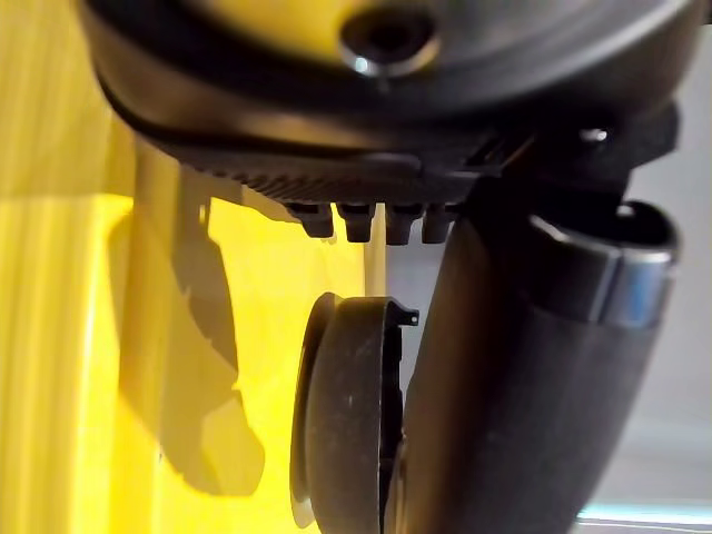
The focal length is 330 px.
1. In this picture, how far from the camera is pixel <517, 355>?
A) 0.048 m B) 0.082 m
A
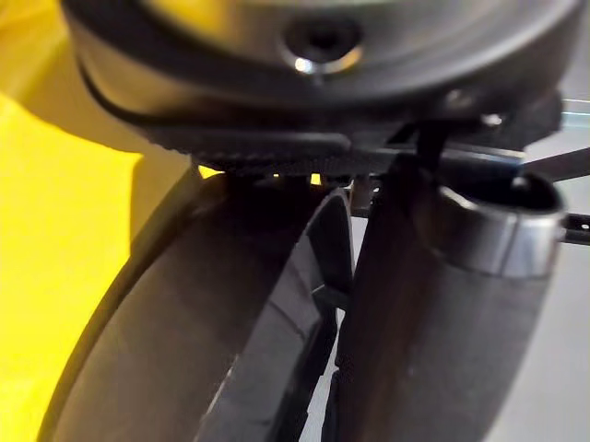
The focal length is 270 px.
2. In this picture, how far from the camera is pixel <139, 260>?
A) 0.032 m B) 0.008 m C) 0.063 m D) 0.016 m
C
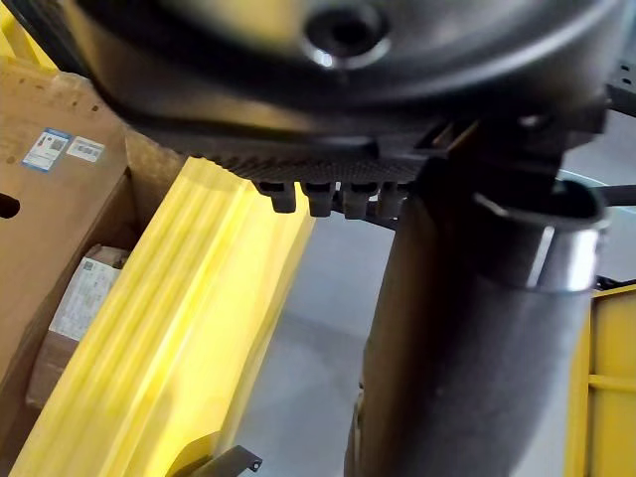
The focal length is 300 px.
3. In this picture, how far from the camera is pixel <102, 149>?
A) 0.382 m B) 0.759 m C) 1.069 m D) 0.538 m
A
